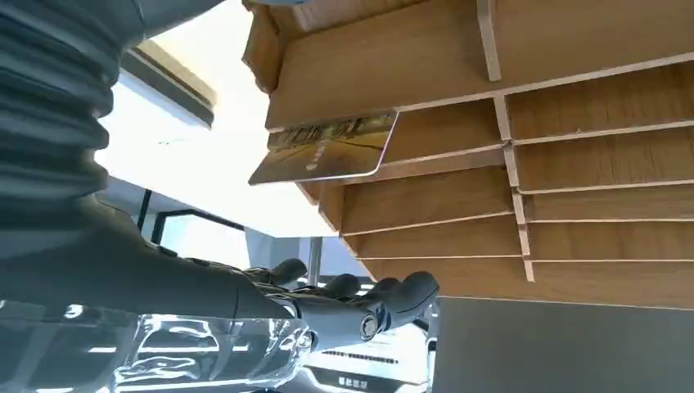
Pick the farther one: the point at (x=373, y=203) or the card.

The point at (x=373, y=203)

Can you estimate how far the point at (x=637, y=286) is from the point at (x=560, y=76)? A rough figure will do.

137 mm

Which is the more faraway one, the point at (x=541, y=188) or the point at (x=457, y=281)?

The point at (x=457, y=281)

